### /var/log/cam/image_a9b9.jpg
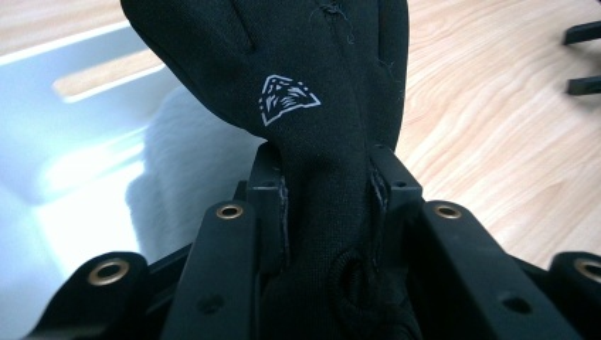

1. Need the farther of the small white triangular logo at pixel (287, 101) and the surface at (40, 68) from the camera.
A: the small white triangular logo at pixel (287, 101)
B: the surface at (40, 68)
B
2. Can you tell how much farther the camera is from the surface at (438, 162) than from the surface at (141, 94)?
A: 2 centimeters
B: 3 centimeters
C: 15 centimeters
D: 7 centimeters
D
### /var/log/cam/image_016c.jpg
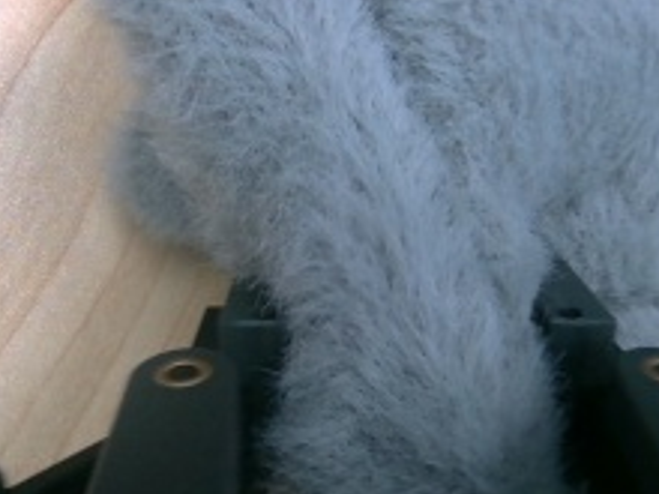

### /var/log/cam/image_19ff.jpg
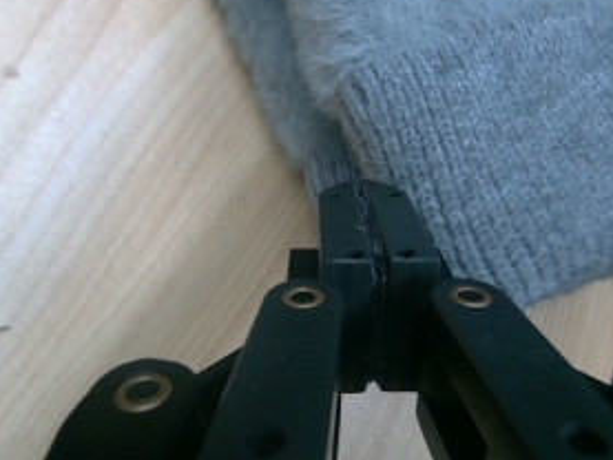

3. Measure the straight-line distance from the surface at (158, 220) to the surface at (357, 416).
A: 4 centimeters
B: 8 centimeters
B
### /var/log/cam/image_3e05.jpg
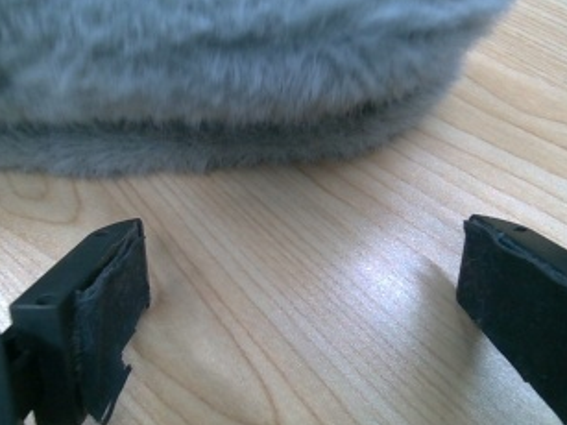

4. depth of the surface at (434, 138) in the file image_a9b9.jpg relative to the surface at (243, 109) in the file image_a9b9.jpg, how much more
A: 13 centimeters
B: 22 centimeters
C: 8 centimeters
B
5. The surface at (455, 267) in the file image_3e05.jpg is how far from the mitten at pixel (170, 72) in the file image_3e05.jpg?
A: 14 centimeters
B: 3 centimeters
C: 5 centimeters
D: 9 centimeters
D
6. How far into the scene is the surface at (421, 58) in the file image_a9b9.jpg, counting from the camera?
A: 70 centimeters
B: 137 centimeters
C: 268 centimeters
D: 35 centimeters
D
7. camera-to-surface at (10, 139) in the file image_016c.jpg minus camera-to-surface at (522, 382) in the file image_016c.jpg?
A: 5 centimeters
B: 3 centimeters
B
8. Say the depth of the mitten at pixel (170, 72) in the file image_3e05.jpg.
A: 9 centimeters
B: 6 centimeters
A
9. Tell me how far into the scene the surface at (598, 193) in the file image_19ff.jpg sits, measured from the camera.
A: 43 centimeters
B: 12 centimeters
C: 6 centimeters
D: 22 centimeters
B
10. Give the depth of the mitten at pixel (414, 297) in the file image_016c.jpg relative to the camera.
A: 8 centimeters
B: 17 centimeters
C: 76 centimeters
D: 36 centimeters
A
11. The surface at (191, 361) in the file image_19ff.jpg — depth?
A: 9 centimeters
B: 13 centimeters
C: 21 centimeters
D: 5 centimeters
B
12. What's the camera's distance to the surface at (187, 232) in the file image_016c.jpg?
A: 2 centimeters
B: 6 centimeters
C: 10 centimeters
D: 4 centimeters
C
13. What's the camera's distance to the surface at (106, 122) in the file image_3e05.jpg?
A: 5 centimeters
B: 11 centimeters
B
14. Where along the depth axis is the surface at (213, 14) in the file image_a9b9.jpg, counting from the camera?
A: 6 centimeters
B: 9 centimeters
B
